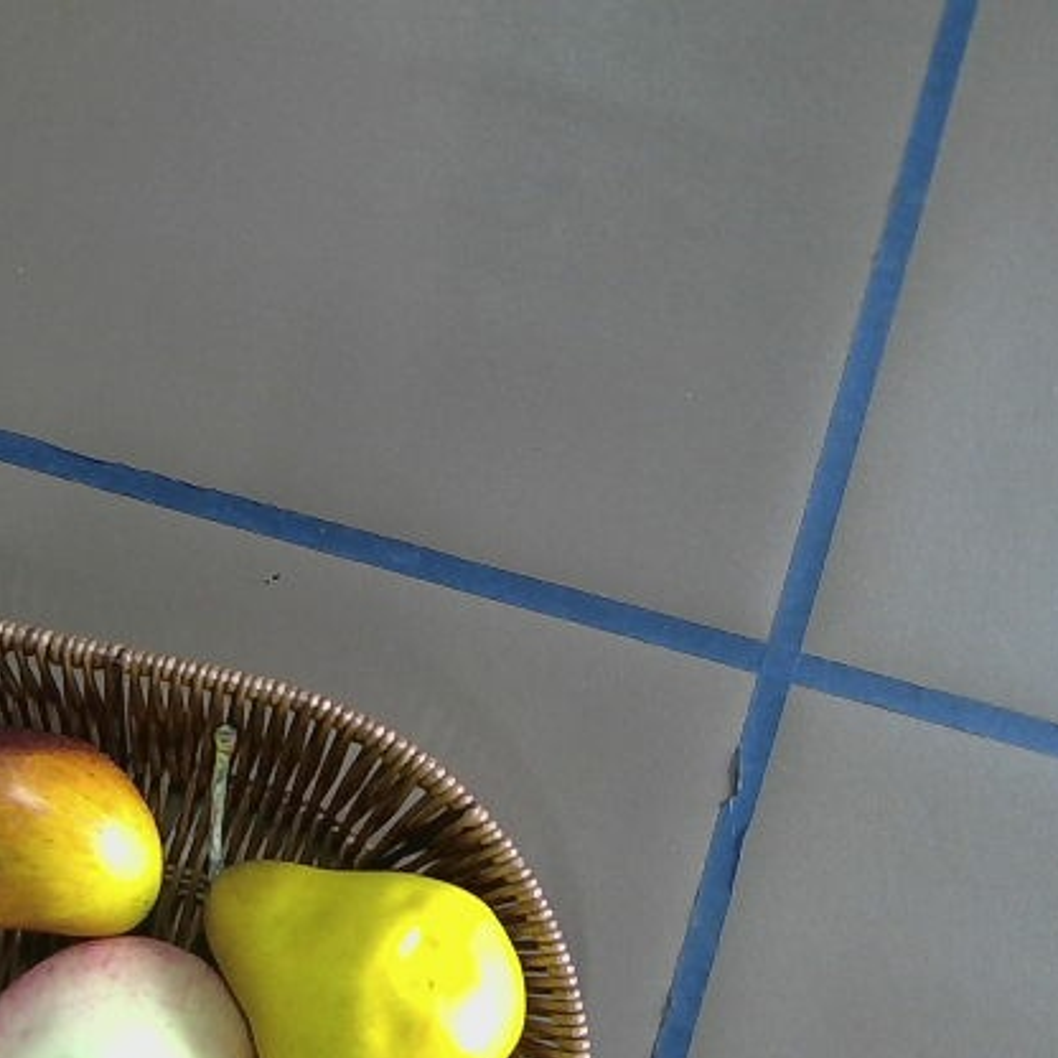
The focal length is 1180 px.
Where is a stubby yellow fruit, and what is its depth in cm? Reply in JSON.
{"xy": [377, 980], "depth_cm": 28.7}
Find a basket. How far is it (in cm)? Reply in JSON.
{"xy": [326, 789], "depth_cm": 35.2}
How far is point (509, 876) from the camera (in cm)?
32.2
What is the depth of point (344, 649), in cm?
37.1
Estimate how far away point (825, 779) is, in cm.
36.2
